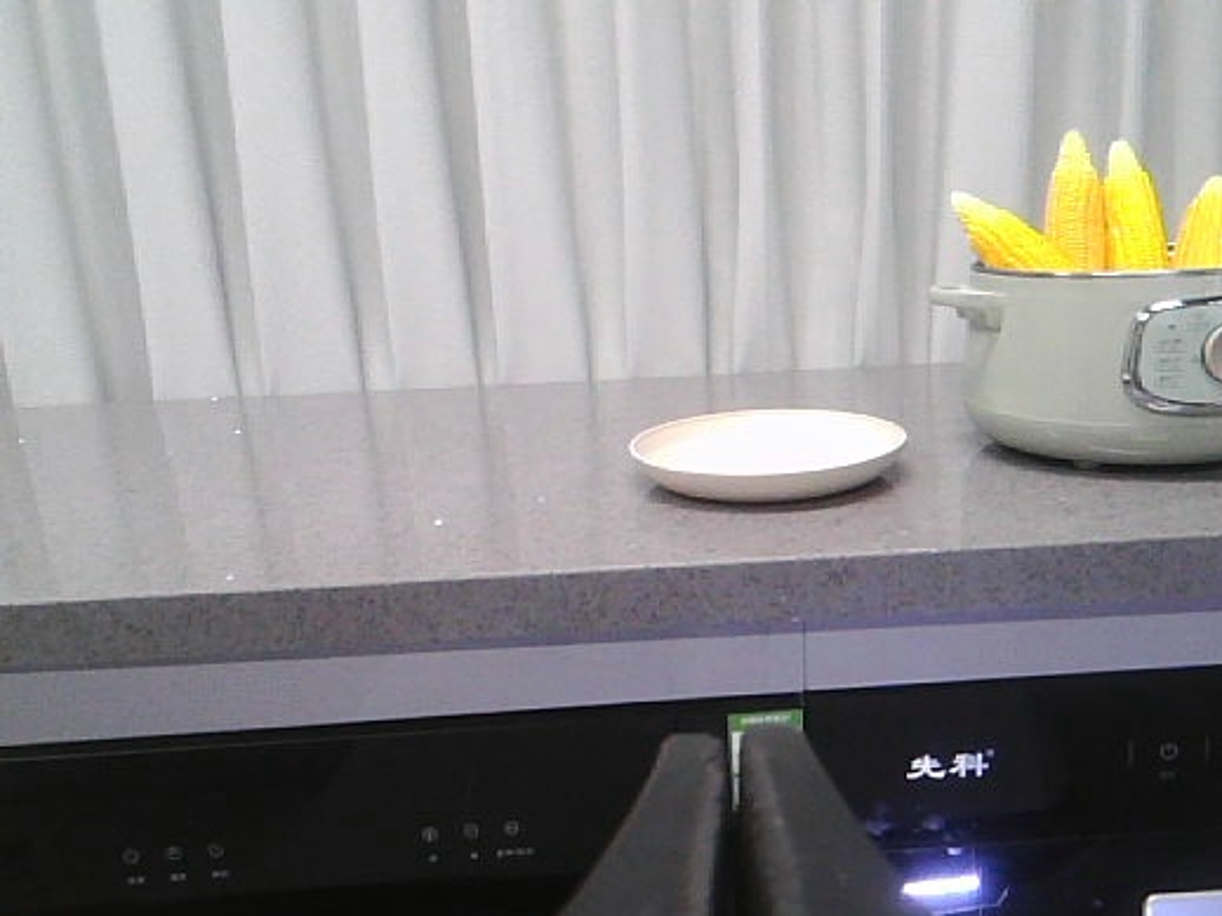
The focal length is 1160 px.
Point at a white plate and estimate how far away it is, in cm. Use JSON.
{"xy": [761, 453], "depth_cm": 86.9}
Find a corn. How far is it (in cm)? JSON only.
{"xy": [1211, 236], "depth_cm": 87.1}
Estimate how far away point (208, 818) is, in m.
0.689
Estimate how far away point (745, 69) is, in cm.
116.7
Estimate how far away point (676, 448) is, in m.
0.860
